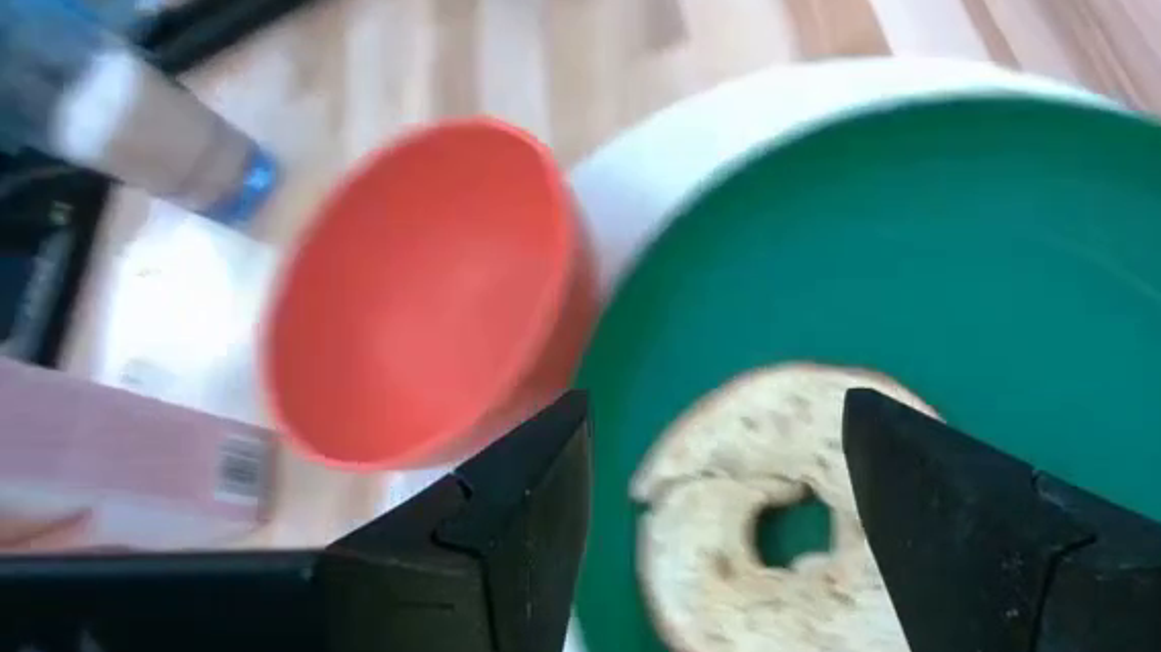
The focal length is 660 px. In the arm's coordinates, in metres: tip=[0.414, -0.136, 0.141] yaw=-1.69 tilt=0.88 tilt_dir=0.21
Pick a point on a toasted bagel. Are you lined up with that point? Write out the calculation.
Toasted bagel: at (785, 524)
Spot straight below the gripper: (829, 526)
Error right in the image ≈ -0.014 m
Error up in the image ≈ 0.001 m
Image right, in the arm's axes = (cos(yaw), sin(yaw)) = (cos(-1.69), sin(-1.69)) = (-0.119, -0.993)
Image up, in the arm's axes = (-sin(yaw), cos(yaw)) = (0.993, -0.119)
Move = error right × image right + error up × image up = -0.014 × (-0.119, -0.993) + 0.001 × (0.993, -0.119) = (0.003, 0.014) m
New position = tip + move = (0.414, -0.136) + (0.003, 0.014) = (0.417, -0.122) m
Distance to move = √(0.003² + 0.014²) = 0.014 m
Lined up (within 0.02 m)? 0.014 < 0.02, so yes
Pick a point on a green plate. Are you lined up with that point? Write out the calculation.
Green plate: at (1061, 281)
Spot straight below the gripper: (829, 526)
Error right in the image ≈ 0.086 m
Error up in the image ≈ 0.076 m
Image right, in the arm's axes = (cos(yaw), sin(yaw)) = (cos(-1.69), sin(-1.69)) = (-0.119, -0.993)
Image up, in the arm's axes = (-sin(yaw), cos(yaw)) = (0.993, -0.119)
Move = error right × image right + error up × image up = 0.086 × (-0.119, -0.993) + 0.076 × (0.993, -0.119) = (0.065, -0.094) m
New position = tip + move = (0.414, -0.136) + (0.065, -0.094) = (0.479, -0.230) m
Distance to move = √(0.065² + (-0.094)²) = 0.114 m
Lined up (within 0.02 m)? 0.114 ≥ 0.02, so no
